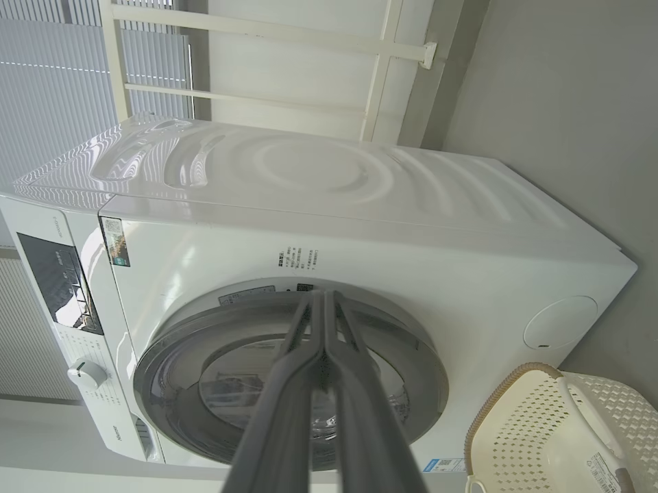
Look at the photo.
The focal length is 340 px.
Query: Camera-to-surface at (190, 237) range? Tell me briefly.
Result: Somewhere near 373 mm.
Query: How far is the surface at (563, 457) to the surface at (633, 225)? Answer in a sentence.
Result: It comes to 387 mm.
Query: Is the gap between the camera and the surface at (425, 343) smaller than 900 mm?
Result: yes
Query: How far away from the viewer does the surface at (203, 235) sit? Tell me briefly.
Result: Roughly 372 mm.
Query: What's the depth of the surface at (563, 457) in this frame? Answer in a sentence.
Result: That's 536 mm.
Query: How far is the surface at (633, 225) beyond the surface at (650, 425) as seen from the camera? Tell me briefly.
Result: 114 mm farther.
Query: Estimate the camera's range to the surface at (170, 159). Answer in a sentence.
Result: It's 511 mm away.
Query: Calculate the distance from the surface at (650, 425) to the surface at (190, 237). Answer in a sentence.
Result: My estimate is 575 mm.
